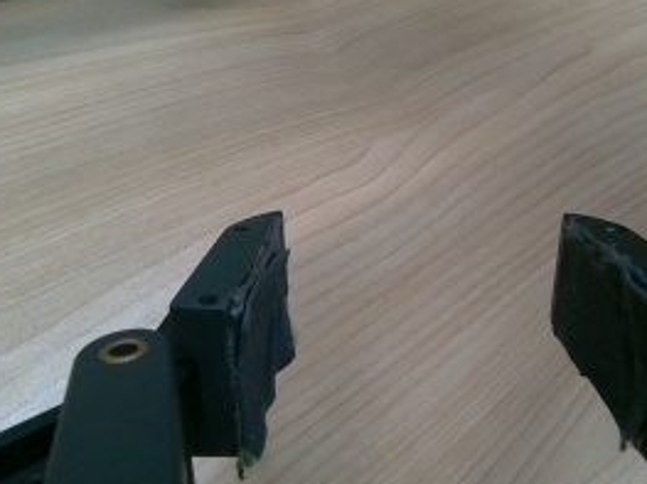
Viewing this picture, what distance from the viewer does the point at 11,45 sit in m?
0.20

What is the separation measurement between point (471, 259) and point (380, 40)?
0.11 m

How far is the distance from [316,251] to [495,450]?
3.35 inches

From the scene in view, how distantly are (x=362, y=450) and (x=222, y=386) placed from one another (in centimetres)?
9.2

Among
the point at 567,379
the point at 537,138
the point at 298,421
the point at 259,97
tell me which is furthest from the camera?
the point at 537,138

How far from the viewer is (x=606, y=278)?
0.265ft

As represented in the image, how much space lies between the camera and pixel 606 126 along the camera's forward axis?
0.24 m

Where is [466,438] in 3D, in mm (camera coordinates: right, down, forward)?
(44, 60, 160)

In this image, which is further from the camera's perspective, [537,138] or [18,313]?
[537,138]

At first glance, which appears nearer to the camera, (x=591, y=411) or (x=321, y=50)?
(x=591, y=411)

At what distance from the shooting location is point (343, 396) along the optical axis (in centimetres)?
15.9

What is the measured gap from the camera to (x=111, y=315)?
158 mm

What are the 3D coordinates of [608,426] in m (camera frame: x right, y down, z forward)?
(0.096, 0.062, 0.170)

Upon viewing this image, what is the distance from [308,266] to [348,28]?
0.399ft

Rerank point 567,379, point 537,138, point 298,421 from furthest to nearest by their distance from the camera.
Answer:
point 537,138 > point 567,379 > point 298,421

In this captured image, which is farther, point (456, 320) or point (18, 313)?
point (456, 320)

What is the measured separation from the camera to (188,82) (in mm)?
205

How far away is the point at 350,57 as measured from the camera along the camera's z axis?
0.23 metres

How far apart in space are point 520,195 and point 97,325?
0.526 feet

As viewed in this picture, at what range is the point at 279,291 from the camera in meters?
0.10

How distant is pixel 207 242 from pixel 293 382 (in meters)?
0.05

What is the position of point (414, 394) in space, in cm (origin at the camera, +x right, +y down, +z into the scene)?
(2.8, 4.7, 16.4)

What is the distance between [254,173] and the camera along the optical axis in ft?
0.63
